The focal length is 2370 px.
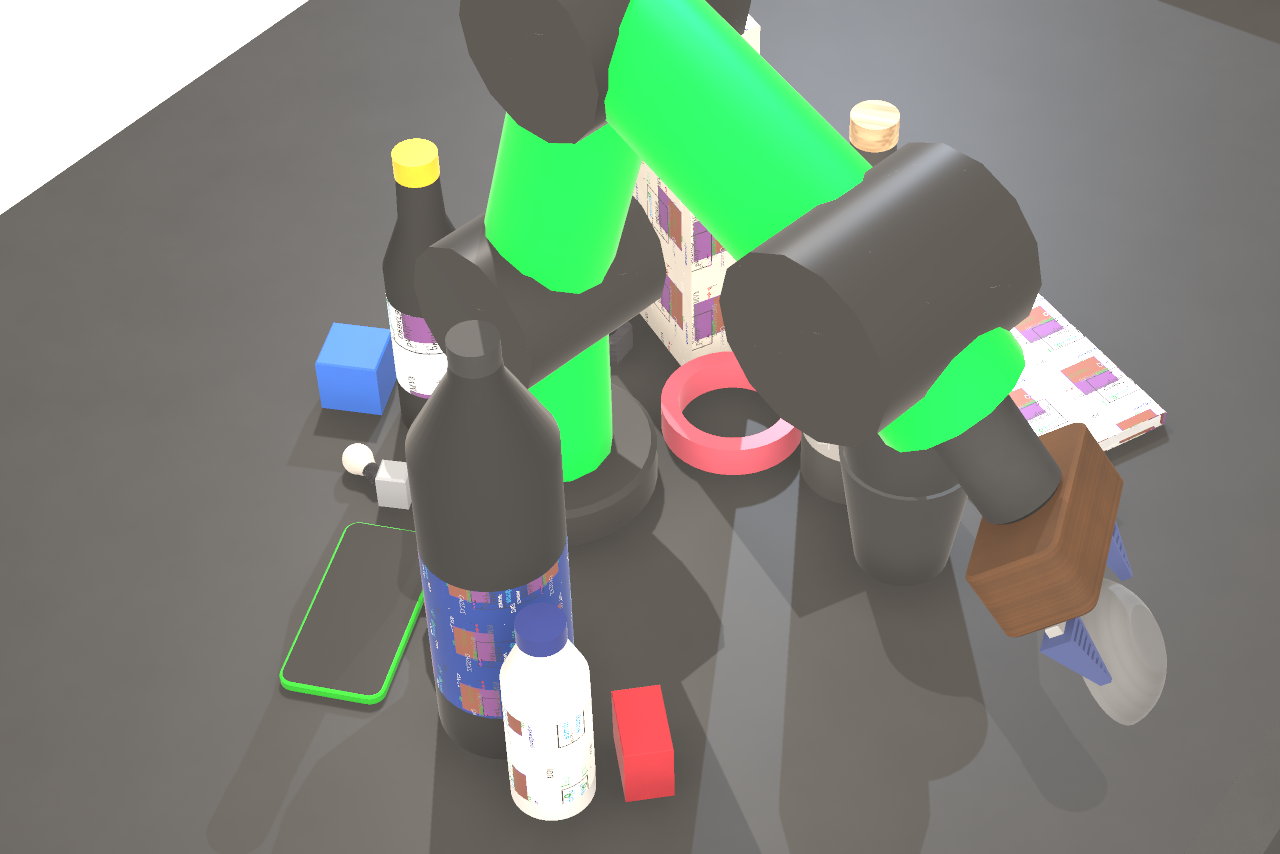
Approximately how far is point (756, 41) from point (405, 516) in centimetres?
39.9

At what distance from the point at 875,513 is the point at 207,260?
60.1 centimetres

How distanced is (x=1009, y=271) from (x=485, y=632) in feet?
1.31

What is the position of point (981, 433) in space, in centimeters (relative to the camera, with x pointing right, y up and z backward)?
(17.2, -0.3, -119.9)

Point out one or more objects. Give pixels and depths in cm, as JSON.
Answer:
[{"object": "bottle", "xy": [484, 527], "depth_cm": 132.3}]

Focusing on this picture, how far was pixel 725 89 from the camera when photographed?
121.9 cm

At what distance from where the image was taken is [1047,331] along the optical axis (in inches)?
67.73

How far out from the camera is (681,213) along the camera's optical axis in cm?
161.8

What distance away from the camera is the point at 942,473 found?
1.57 m

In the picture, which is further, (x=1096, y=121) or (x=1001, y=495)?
(x=1096, y=121)

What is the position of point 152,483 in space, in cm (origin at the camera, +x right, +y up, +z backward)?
(-33.8, -3.9, -164.8)

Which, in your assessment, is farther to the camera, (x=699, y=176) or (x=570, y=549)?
(x=570, y=549)

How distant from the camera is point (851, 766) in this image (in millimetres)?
1459

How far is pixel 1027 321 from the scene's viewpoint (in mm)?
1729

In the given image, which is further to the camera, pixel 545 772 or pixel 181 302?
pixel 181 302

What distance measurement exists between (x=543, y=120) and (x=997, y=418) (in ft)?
1.00

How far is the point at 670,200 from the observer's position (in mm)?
1628

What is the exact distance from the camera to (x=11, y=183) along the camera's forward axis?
3084 millimetres
